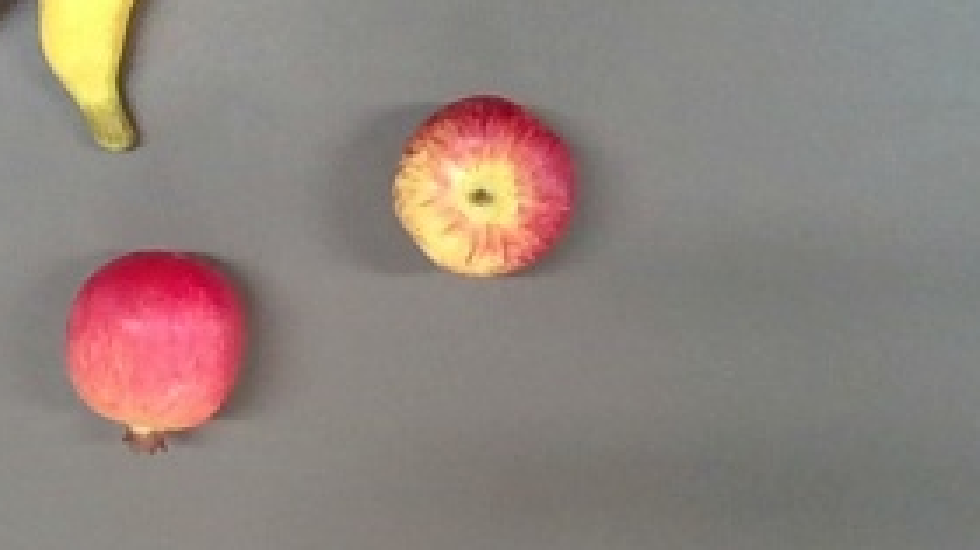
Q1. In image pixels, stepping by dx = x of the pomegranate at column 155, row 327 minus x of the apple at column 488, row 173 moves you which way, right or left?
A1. Left

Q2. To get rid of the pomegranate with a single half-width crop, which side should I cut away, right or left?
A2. Left

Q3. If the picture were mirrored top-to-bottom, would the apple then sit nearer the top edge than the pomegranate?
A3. No

